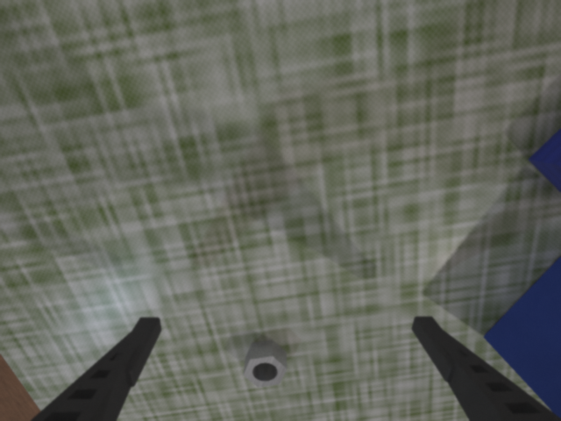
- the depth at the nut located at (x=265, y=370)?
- About 14.0 centimeters.
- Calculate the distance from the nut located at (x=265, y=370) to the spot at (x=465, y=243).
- About 11.6 centimeters.
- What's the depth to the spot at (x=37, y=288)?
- About 12.5 centimeters.
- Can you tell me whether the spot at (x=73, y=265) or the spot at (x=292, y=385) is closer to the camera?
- The spot at (x=73, y=265).
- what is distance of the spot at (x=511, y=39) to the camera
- About 9.4 centimeters.
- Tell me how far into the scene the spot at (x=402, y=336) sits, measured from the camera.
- About 14.0 centimeters.
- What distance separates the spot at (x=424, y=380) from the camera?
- About 15.1 centimeters.
